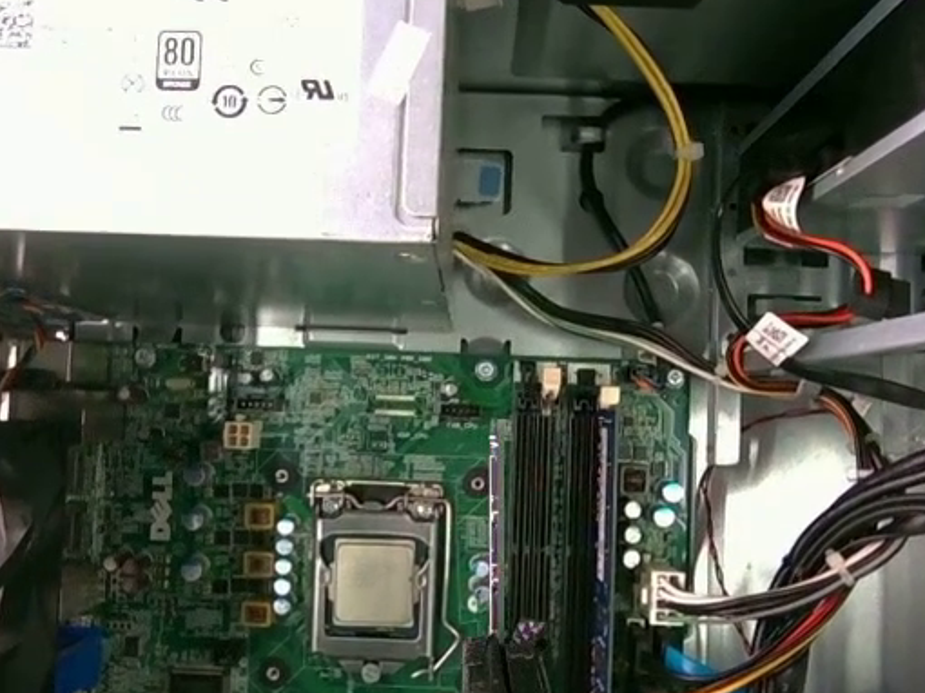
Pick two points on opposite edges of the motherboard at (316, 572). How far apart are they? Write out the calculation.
True size ≈ 21.2 cm
Opposite edges: (95, 572), (661, 572)
Size in pixels = 661 − 95 = 566 px
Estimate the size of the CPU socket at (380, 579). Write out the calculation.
True size ≈ 7.0 cm
Opposite edges: (380, 483), (380, 668)
Size in pixels = 668 − 483 = 185 px
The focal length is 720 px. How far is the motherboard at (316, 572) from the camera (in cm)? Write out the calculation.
Distance = focal length × true size / size in pixels = 720 × 21.2 / 566 = 27.0 cm
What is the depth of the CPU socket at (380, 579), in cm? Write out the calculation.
Distance = focal length × true size / size in pixels = 720 × 7.0 / 185 = 27.2 cm
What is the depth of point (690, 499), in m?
0.285
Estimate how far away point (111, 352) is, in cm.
28.0
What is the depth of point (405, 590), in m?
0.269
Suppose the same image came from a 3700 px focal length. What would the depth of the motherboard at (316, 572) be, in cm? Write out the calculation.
Distance = focal length × true size / size in pixels = 3700 × 21.2 / 566 = 138.6 cm
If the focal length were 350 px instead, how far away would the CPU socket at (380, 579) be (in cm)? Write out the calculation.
Distance = focal length × true size / size in pixels = 350 × 7.0 / 185 = 13.2 cm
